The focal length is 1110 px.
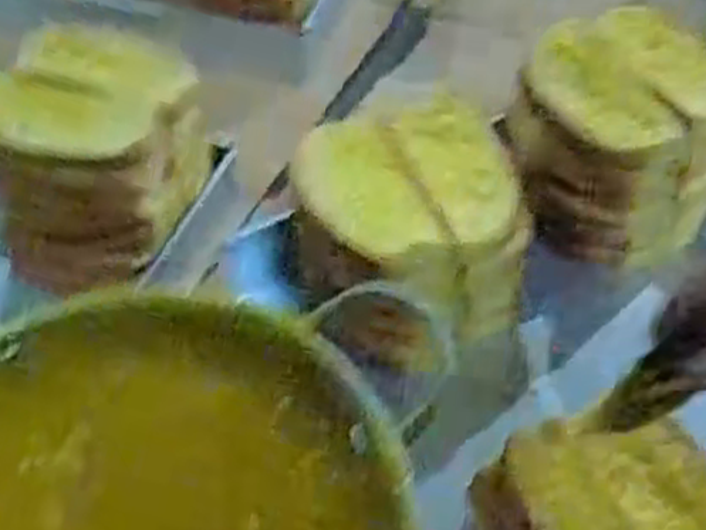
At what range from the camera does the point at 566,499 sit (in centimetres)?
64.9

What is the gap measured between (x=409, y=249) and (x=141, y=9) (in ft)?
1.42

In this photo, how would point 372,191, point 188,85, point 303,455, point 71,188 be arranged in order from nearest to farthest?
point 303,455
point 372,191
point 71,188
point 188,85

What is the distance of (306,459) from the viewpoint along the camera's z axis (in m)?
0.55

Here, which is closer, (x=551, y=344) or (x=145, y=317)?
(x=145, y=317)

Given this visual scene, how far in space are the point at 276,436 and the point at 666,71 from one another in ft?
1.31

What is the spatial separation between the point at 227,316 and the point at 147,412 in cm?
7.1

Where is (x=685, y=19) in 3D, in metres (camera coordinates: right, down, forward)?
(0.298, -0.220, 0.975)

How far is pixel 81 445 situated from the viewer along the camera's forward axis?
0.56m

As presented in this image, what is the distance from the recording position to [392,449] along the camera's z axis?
1.842 feet

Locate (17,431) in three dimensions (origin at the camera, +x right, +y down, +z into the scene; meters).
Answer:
(-0.166, 0.081, 0.562)

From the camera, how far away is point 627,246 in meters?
0.79

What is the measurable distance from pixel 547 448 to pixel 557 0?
0.52 metres

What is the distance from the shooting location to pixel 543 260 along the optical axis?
2.574 ft

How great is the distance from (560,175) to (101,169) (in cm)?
30.6

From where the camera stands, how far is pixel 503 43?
0.98 metres

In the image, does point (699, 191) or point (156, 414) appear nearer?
point (156, 414)

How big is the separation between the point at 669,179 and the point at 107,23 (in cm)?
53.1

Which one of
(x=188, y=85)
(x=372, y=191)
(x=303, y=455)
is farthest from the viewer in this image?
(x=188, y=85)

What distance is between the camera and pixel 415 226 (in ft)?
2.23

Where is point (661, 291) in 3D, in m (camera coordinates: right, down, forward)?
(0.231, 0.020, 0.834)

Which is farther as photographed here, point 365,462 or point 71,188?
point 71,188

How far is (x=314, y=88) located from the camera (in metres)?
1.02
